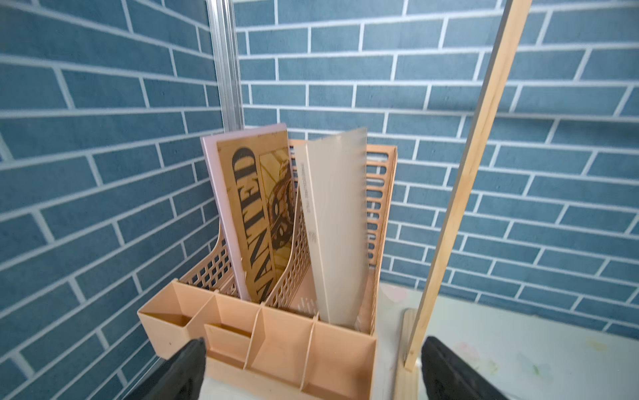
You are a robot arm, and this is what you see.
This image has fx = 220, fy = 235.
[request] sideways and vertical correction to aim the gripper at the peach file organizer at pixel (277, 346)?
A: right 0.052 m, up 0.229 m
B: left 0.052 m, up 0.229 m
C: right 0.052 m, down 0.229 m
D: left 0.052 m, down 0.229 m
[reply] D: left 0.052 m, down 0.229 m
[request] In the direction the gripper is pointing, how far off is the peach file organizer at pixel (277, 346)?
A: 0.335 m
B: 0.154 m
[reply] B: 0.154 m
